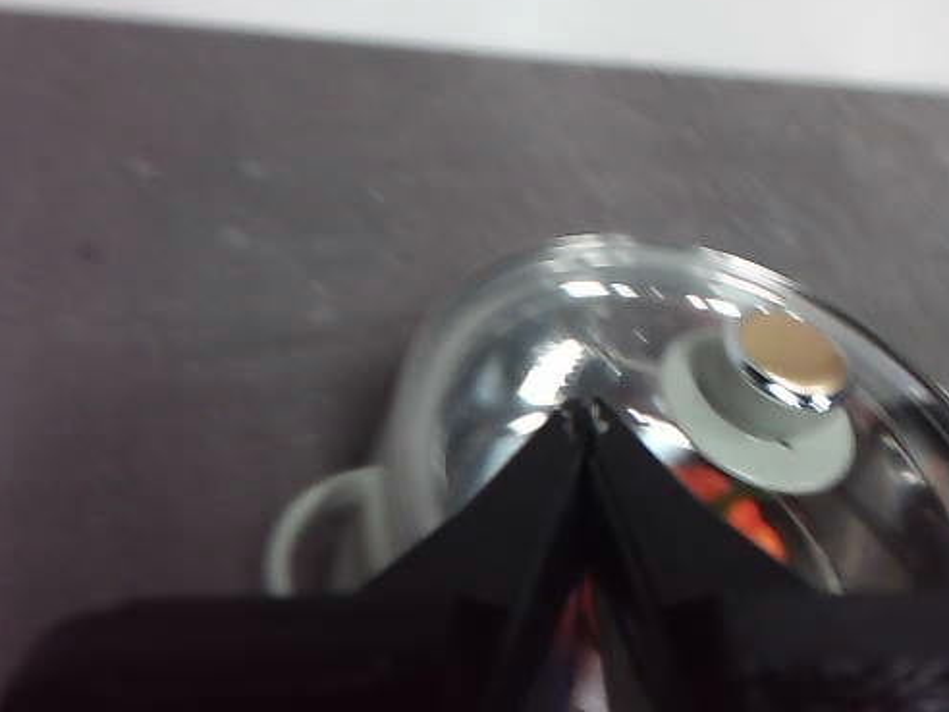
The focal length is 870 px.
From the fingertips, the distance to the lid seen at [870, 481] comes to 11.3 inches.
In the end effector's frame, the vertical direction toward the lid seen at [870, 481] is down.
